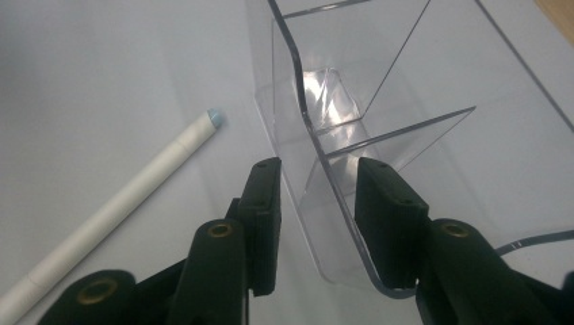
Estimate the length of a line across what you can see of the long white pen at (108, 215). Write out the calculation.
True size ~ 1.2 cm
Edges: (100, 207), (117, 225)
Apparent size = sqrt((117 - 100)**2 + (225 - 207)**2) = 25 px
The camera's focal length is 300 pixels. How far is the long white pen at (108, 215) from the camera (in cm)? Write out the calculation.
Depth = focal length * true size / apparent size = 300 * 1.2 / 25 = 14.4 cm
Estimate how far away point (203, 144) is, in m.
0.177
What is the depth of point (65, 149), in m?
0.169
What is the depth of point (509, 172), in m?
0.185
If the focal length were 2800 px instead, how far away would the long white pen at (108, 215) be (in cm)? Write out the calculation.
Depth = focal length * true size / apparent size = 2800 * 1.2 / 25 = 134.4 cm
